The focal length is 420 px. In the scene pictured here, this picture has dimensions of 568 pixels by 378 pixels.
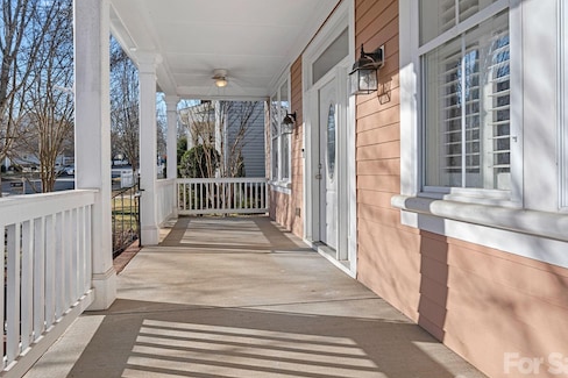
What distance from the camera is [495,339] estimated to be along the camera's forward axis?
1.89 metres

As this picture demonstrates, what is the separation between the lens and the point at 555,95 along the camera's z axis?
1.53m

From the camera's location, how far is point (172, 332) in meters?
2.43

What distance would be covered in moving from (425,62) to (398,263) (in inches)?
50.0

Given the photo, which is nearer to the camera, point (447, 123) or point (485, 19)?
point (485, 19)

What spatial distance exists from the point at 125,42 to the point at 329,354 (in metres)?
4.40

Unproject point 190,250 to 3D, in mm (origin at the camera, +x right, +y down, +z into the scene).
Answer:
(-1105, 722, 4839)

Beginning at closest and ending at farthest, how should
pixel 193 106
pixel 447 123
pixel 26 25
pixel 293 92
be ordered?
pixel 447 123, pixel 26 25, pixel 293 92, pixel 193 106

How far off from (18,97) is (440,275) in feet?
11.6

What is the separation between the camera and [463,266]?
211 centimetres

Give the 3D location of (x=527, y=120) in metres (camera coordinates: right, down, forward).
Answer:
(0.92, -0.26, 1.65)

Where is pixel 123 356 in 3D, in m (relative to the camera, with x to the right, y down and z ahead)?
(-0.82, 0.86, 2.10)

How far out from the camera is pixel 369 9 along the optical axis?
3.17 meters

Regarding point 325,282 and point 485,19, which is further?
point 325,282

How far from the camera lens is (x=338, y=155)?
4.28 m

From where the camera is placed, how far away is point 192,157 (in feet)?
35.2

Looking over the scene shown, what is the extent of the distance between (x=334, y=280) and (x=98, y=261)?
1.89m

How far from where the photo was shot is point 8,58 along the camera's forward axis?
10.6ft

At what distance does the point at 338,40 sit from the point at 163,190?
3.93m

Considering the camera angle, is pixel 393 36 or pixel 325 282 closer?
pixel 393 36

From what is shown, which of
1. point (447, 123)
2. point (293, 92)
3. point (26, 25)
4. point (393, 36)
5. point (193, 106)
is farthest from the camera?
point (193, 106)

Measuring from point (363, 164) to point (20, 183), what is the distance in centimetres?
289

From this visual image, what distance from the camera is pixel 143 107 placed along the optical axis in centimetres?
526
